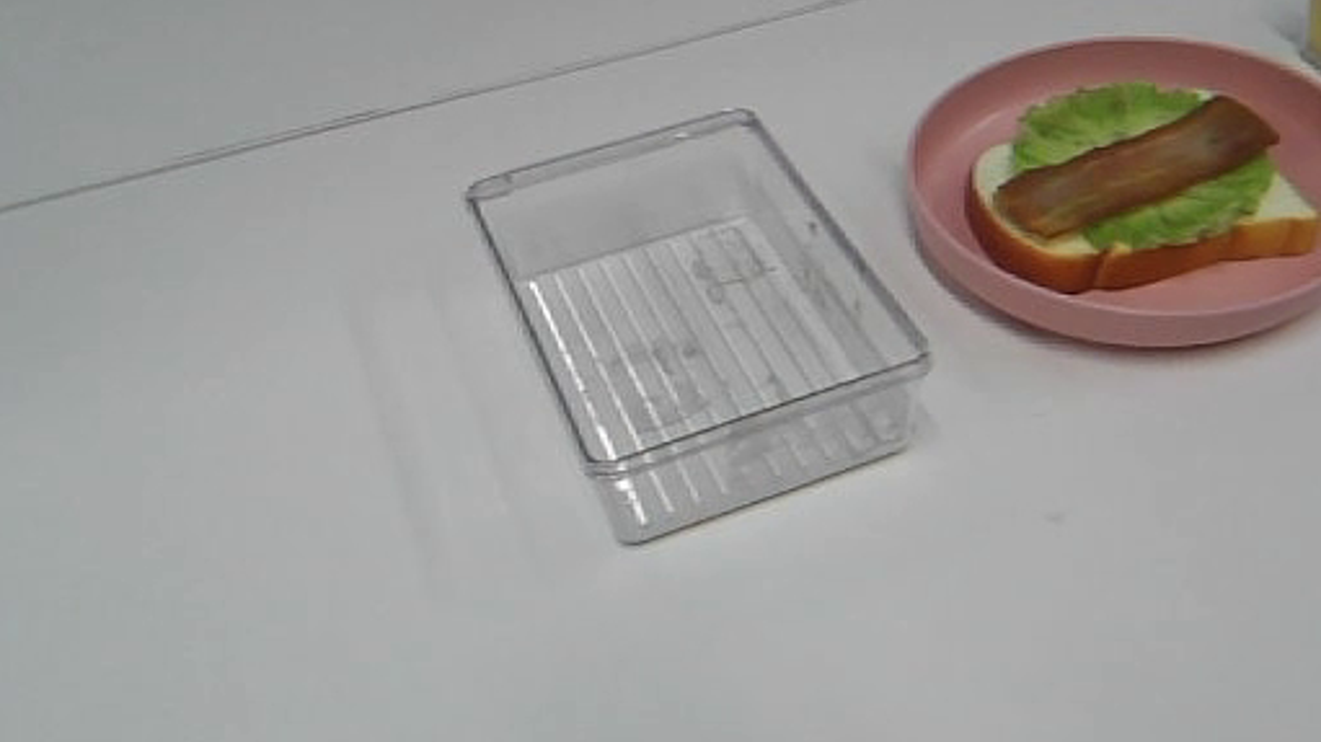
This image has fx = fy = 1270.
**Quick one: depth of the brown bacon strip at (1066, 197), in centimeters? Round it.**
~55 cm

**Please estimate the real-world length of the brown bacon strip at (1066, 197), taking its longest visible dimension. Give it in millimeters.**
~124 mm

